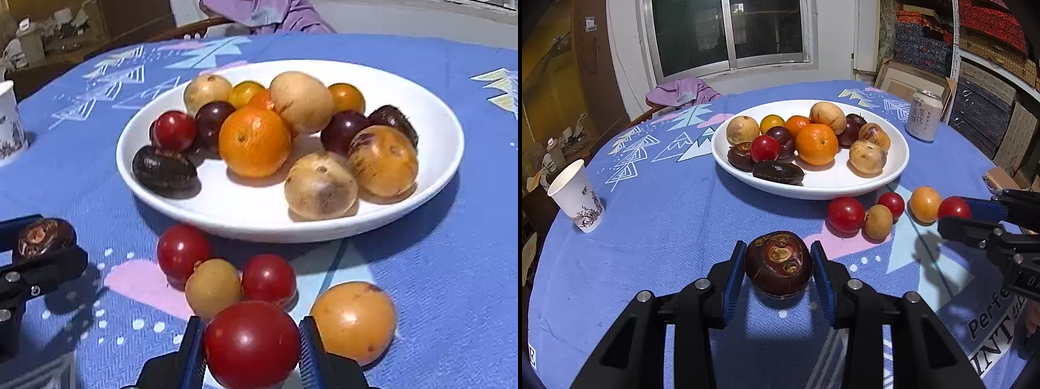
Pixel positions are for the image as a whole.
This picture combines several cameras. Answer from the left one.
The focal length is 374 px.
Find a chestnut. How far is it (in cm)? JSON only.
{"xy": [43, 237], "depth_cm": 17.6}
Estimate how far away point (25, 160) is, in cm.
35.8
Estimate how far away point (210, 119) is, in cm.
25.9
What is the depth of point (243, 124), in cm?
22.9
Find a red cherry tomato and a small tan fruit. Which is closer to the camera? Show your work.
Red cherry tomato: at (252, 346), depth ≈ 10.6 cm
Small tan fruit: at (213, 288), depth ≈ 17.2 cm
Comparison: 10.6 < 17.2
Closer to the camera: red cherry tomato
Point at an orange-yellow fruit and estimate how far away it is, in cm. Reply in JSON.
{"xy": [353, 321], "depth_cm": 14.5}
